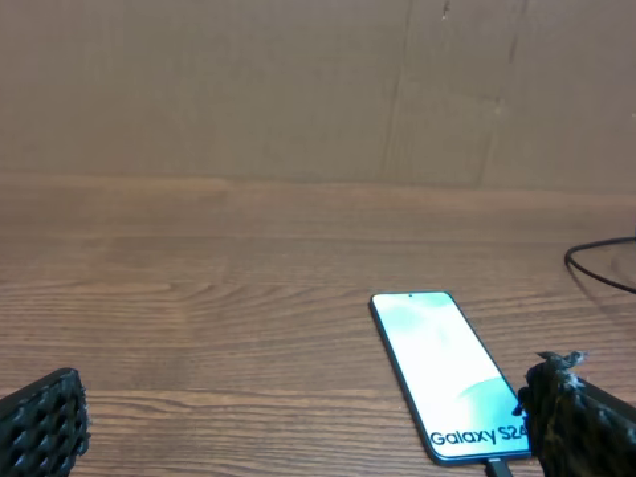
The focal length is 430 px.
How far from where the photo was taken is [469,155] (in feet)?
2.06

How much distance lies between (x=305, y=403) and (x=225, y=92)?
0.41 metres

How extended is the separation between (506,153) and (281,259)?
389mm

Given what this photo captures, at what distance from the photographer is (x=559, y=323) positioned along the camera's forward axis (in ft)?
1.27

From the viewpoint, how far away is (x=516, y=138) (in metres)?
0.62

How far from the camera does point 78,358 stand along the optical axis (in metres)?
0.31

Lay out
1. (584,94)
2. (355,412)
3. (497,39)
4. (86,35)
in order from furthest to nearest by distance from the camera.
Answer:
1. (584,94)
2. (497,39)
3. (86,35)
4. (355,412)

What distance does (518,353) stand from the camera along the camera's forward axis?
351 millimetres

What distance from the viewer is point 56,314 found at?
0.34m

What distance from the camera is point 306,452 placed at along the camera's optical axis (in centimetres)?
26.1

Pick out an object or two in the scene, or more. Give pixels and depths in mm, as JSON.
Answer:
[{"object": "cardboard wall", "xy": [265, 80], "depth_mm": 553}]

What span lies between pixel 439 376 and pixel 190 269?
0.24 m

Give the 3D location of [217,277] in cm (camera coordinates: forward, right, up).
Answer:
(40.5, -9.5, -3.7)

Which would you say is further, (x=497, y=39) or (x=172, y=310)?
(x=497, y=39)

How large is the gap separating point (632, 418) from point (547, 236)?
19.69 inches

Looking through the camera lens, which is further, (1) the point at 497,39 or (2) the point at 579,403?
(1) the point at 497,39

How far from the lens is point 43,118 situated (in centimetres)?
54.7

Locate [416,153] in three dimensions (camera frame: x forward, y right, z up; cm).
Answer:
(61.9, 13.9, 12.1)
